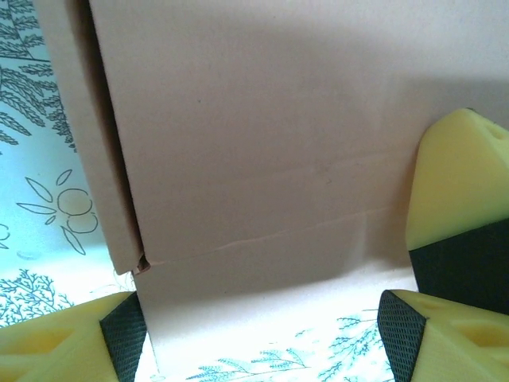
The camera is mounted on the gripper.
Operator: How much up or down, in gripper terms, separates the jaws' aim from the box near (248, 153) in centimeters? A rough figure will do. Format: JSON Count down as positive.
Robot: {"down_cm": -5}
